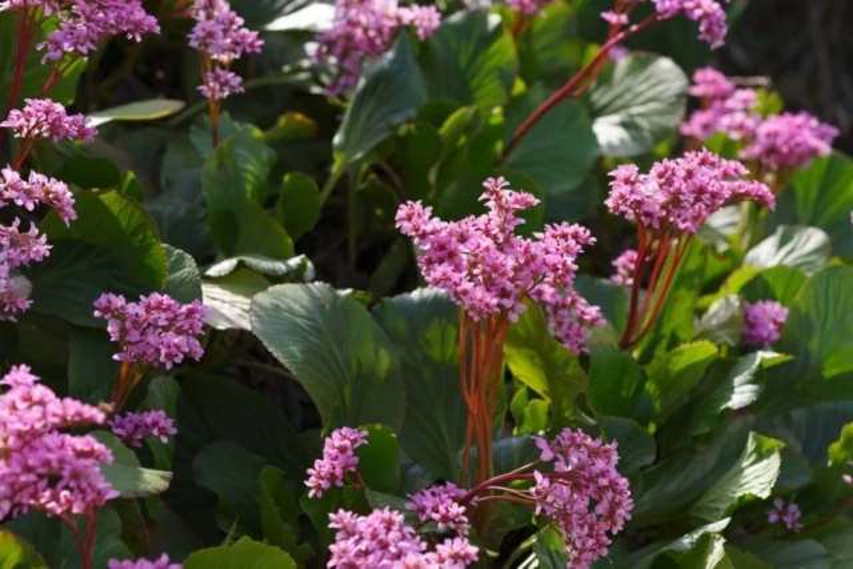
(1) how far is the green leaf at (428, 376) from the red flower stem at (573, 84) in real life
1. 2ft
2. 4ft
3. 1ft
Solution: 3. 1ft
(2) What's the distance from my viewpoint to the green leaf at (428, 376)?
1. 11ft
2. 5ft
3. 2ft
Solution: 2. 5ft
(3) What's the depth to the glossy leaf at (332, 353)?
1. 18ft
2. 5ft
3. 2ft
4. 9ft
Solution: 2. 5ft
